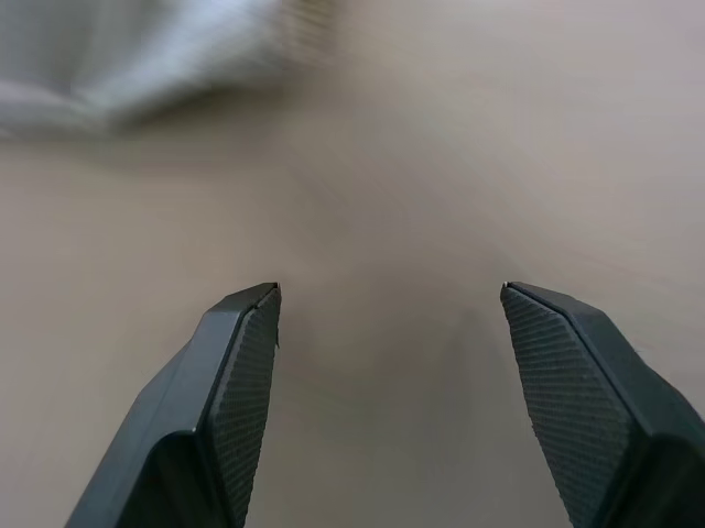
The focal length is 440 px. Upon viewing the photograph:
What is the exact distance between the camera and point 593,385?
0.214ft

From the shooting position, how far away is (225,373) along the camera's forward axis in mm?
66

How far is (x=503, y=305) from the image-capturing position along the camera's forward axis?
0.097m

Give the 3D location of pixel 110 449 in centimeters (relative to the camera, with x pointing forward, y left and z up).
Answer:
(5.8, 3.2, -2.5)

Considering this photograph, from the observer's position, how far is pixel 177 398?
0.203 ft

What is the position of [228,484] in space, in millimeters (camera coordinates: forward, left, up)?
(63, 18, -32)

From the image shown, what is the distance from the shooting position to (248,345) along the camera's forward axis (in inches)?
2.99

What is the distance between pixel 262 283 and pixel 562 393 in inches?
2.49

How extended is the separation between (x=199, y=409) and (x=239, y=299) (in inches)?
1.11

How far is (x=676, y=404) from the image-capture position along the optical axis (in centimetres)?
6.0

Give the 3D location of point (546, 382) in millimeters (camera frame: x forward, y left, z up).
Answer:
(81, -37, -22)

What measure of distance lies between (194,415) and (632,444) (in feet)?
0.193

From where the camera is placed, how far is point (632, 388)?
0.205 feet

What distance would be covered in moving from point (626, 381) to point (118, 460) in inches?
2.82

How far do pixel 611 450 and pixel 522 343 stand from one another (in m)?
0.033

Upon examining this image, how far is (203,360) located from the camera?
2.66 inches

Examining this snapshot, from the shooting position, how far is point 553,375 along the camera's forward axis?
7.8 centimetres
